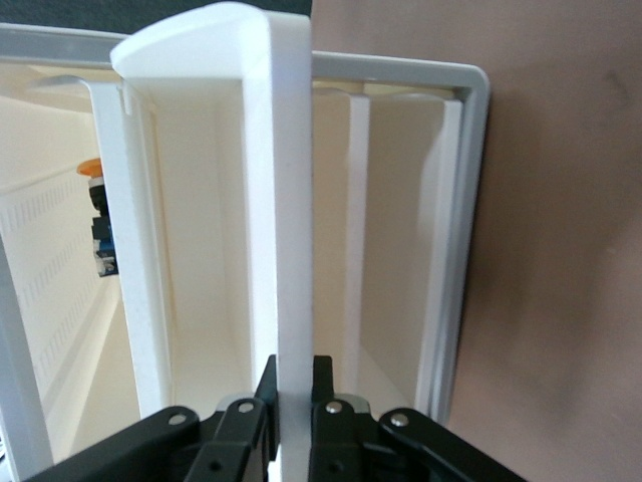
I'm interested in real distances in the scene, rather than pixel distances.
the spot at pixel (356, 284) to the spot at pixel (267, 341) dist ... 13 cm
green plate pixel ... can't see any green plate
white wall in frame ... yes
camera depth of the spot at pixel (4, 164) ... 23 cm
